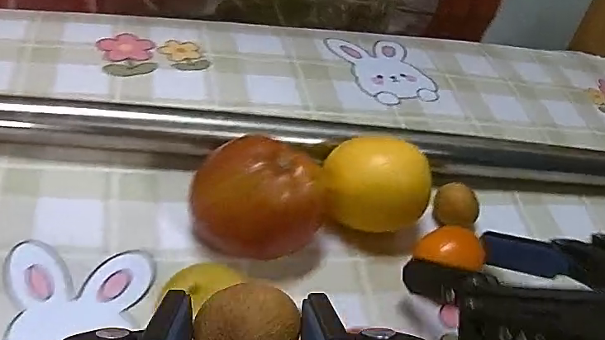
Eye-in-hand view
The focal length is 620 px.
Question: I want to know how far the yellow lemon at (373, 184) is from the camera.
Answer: 317 mm

